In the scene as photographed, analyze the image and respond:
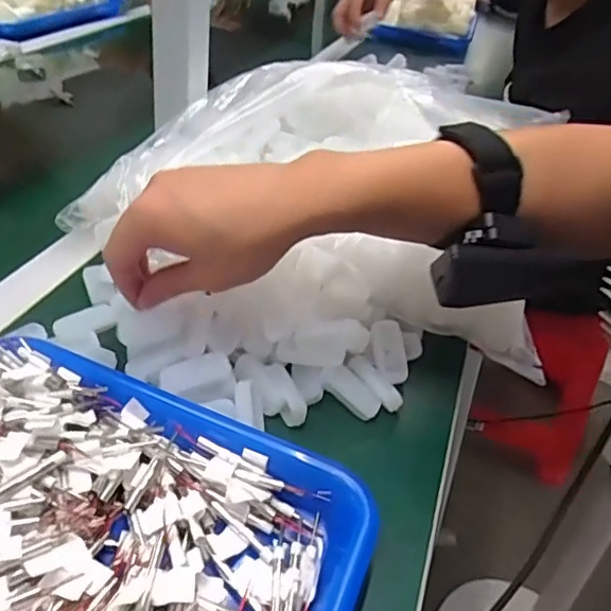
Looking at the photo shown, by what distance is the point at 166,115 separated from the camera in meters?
0.58

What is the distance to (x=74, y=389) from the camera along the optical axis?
0.34 metres

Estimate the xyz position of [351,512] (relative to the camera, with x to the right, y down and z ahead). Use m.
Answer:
(0.022, 0.101, 0.302)

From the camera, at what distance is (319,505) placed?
314mm

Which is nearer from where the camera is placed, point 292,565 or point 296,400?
point 292,565

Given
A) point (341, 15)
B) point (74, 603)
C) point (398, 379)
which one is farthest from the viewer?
point (341, 15)

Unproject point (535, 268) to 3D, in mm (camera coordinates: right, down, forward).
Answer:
(125, -21, 344)

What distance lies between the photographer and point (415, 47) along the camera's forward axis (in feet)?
3.47

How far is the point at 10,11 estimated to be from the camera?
0.90 m

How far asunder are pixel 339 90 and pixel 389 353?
28.1 cm

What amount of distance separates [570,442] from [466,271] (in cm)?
100.0

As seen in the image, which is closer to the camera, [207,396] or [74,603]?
[74,603]

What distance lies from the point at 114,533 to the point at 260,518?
7.2 cm

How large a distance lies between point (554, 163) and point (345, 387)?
175 millimetres

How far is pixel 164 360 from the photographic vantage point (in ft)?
1.23

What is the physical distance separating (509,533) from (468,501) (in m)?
0.08

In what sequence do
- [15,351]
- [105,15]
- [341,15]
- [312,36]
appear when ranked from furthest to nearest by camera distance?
[312,36] > [105,15] > [341,15] > [15,351]

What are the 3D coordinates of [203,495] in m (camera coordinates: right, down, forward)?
(-0.052, 0.096, 0.307)

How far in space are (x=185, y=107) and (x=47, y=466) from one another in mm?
394

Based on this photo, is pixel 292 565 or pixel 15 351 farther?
pixel 15 351

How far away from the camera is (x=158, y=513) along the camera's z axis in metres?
0.29

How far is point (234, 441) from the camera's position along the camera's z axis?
327mm

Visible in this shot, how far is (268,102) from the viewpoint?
0.51 m
